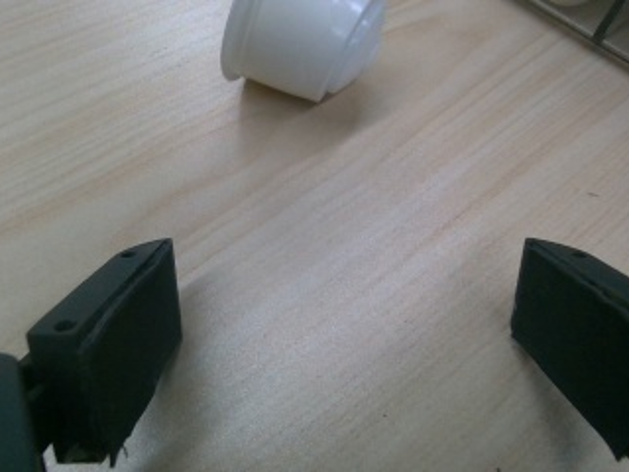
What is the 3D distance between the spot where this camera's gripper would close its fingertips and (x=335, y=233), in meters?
0.01

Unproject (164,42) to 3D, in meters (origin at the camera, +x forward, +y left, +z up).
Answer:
(0.155, 0.055, 0.071)

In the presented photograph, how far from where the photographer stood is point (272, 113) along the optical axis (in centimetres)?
13.9

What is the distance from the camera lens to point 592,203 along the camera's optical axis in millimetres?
125

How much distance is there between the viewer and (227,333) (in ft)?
0.34

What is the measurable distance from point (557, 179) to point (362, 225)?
0.06m

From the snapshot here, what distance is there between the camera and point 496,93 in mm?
145

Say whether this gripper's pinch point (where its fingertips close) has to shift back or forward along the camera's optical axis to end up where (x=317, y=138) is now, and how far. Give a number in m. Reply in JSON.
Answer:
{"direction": "forward", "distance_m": 0.021}

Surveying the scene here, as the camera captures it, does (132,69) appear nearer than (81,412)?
No

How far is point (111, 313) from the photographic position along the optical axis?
0.217 ft

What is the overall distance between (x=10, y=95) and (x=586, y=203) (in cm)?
18.7

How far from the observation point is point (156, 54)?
0.15 m

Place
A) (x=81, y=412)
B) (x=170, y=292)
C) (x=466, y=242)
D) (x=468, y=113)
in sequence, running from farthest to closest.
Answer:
1. (x=468, y=113)
2. (x=466, y=242)
3. (x=170, y=292)
4. (x=81, y=412)

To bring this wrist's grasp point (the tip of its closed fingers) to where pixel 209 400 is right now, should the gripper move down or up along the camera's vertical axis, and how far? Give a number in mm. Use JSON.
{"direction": "down", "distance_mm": 30}

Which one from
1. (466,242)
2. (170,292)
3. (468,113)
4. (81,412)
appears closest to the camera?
(81,412)

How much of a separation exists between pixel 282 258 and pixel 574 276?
0.07m

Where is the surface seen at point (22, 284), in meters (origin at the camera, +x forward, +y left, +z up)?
(0.109, 0.077, -0.013)

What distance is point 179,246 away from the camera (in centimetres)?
11.6

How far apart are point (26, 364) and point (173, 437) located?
1.65 inches

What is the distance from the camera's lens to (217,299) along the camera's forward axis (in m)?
0.11

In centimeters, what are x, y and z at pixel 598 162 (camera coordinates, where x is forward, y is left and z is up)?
(13.2, -8.7, 2.3)

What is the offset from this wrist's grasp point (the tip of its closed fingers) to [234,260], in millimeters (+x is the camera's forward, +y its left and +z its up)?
(0, 28, 1)

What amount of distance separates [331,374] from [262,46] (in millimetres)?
86

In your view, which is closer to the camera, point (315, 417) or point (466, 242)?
point (315, 417)

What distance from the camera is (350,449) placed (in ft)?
0.31

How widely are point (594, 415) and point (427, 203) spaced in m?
0.07

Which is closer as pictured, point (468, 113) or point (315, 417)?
point (315, 417)
